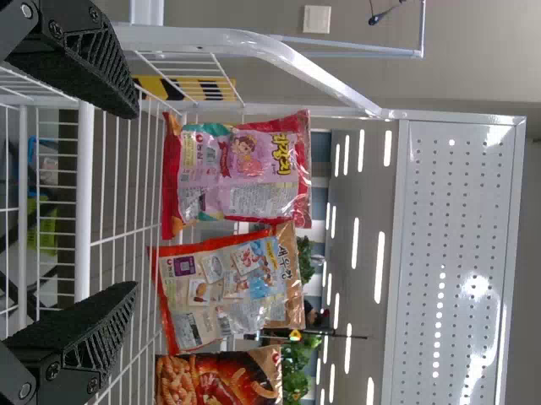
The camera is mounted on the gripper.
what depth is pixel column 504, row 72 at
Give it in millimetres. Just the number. 1433
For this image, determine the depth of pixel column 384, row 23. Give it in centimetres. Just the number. 147.9
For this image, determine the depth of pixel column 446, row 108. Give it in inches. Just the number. 62.3
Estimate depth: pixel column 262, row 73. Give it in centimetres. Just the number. 154.4
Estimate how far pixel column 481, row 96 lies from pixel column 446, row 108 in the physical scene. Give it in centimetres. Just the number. 15.8
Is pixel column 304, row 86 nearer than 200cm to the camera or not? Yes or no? Yes.
